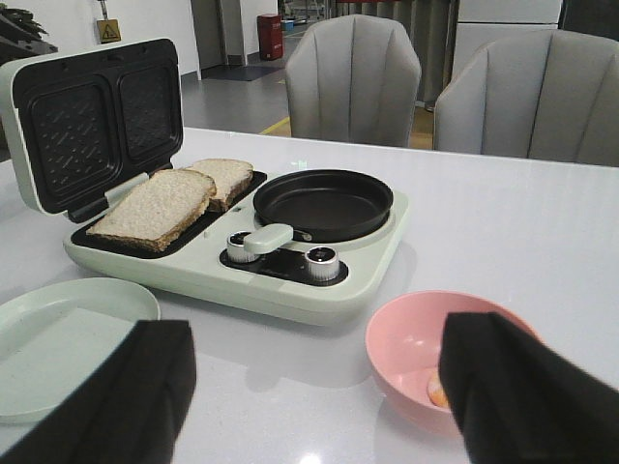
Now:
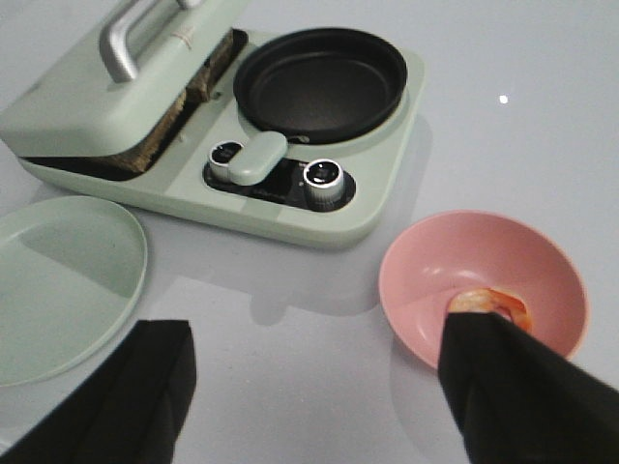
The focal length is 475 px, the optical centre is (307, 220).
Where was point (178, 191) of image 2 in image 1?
[195, 267]
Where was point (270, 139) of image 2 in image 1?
[280, 226]
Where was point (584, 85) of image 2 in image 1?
[546, 230]
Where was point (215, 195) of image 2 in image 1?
[227, 271]
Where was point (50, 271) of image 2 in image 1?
[65, 336]
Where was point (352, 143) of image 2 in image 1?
[347, 243]
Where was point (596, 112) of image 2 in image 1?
[557, 248]
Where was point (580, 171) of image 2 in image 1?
[546, 288]
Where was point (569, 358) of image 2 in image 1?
hidden
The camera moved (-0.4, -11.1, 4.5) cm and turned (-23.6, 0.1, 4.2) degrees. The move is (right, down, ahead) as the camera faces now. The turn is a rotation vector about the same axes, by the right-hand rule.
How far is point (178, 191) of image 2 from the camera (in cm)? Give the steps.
Same point in image 1: (195, 267)
Lens distortion: small
Without the rotation = (195, 267) rotated by (23.6, -0.1, -4.2) degrees = (186, 75)
Disparity in y = 75 - 191 = -116 px
Pixels from centre = 75 - 220 = -145 px
Depth = (focal length · move down - pixels from centre · move ahead) / disparity = (475 · (-11.1) - (-145) · 4.5) / (-116) = (-5272.5 - (-652.5)) / (-116) = -4620 / (-116) = 39.8 cm
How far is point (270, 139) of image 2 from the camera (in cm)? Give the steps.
Same point in image 1: (280, 226)
Lens distortion: small
Without the rotation = (280, 226) rotated by (23.6, -0.1, -4.2) degrees = (270, 22)
Disparity in y = 22 - 139 = -117 px
Pixels from centre = 22 - 220 = -198 px
Depth = (focal length · move down - pixels from centre · move ahead) / disparity = (475 · (-11.1) - (-198) · 4.5) / (-117) = (-5272.5 - (-891)) / (-117) = -4381.5 / (-117) = 37.4 cm
